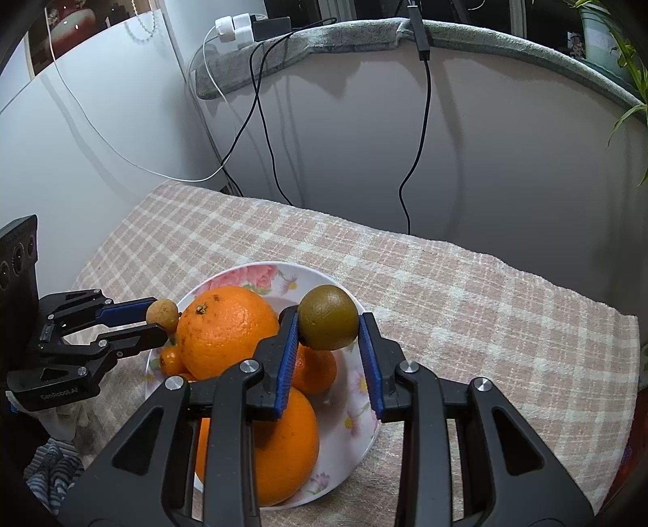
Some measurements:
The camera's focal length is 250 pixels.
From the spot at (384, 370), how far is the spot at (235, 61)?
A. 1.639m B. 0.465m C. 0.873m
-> B
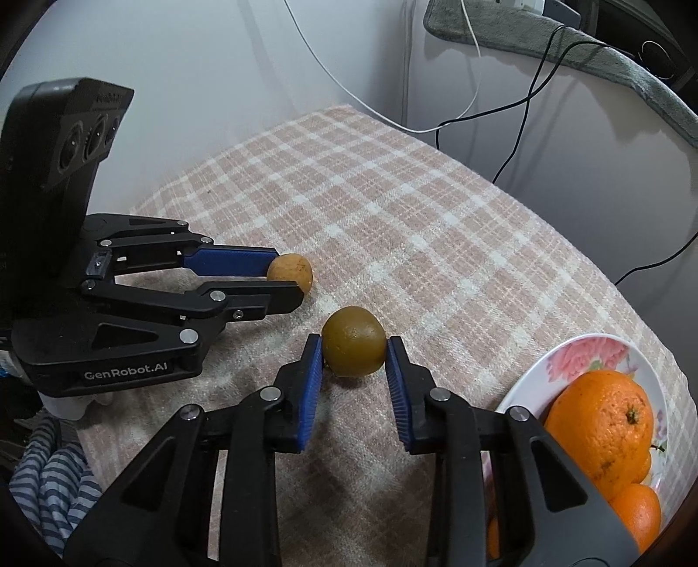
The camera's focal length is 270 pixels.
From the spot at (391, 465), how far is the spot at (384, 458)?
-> 0.005m
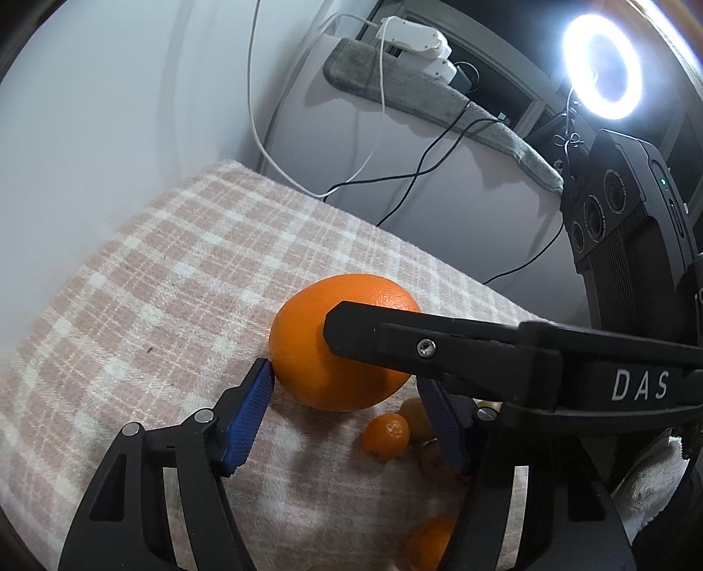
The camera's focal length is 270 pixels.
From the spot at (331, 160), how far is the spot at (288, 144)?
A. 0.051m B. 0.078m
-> B
